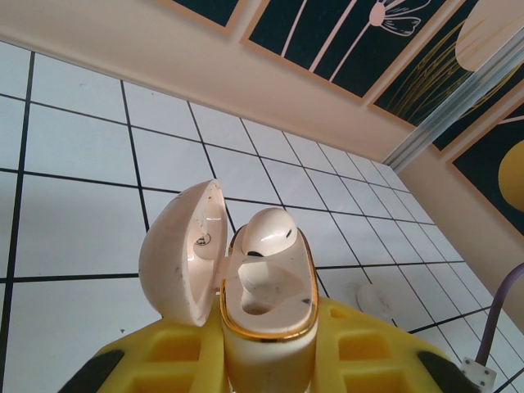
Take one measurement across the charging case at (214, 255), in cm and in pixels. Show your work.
Real size ≈ 4.0 cm
Edges: (145, 238), (315, 280)
Size in pixels = √((315 − 145)² + (280 − 238)²) = 175 px
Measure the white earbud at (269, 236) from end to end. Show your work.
Real size ≈ 1.3 cm
Edges: (269, 208), (269, 255)
Size in pixels = 255 − 208 = 47 px
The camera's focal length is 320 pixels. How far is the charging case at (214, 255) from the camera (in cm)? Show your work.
Depth = focal length × real size / size in pixels = 320 × 4.0 / 175 = 7.3 cm
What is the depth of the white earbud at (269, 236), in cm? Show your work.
Depth = focal length × real size / size in pixels = 320 × 1.3 / 47 = 8.9 cm
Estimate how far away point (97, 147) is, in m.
0.33
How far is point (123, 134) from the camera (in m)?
0.37
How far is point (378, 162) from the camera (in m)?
0.84
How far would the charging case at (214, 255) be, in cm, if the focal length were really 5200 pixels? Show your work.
Depth = focal length × real size / size in pixels = 5200 × 4.0 / 175 = 118.9 cm
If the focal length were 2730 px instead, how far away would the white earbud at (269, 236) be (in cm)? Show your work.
Depth = focal length × real size / size in pixels = 2730 × 1.3 / 47 = 75.5 cm
